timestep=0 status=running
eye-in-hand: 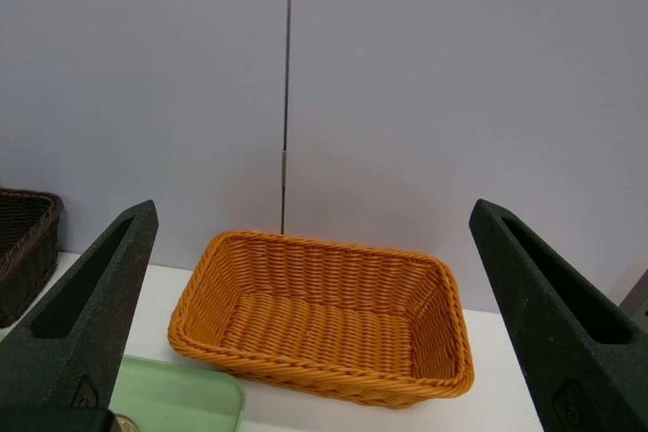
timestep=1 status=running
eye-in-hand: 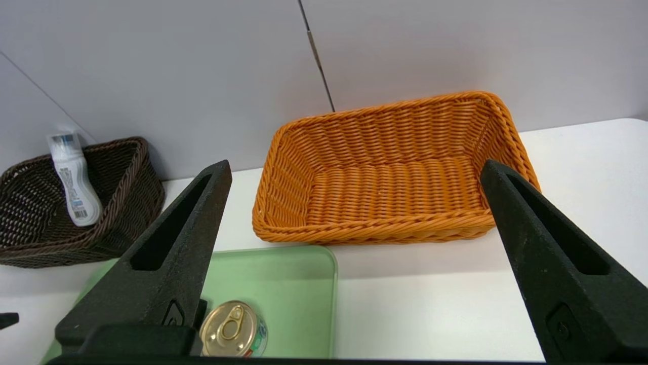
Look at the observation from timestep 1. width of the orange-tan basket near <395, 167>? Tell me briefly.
The span of the orange-tan basket near <395, 167> from edge to edge is 18.4 centimeters.
